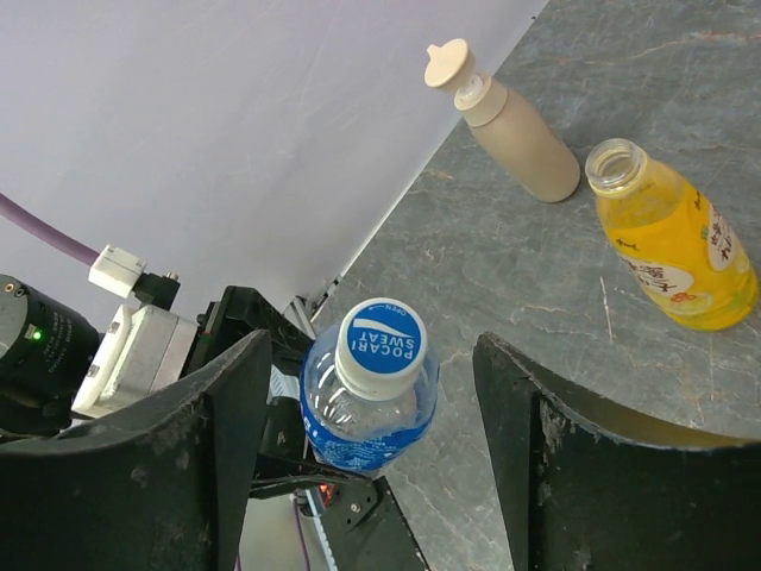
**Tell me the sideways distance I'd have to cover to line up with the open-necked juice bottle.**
right: 7.3 in

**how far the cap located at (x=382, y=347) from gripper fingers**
0.2 in

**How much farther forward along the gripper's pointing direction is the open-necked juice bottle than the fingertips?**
4.3 in

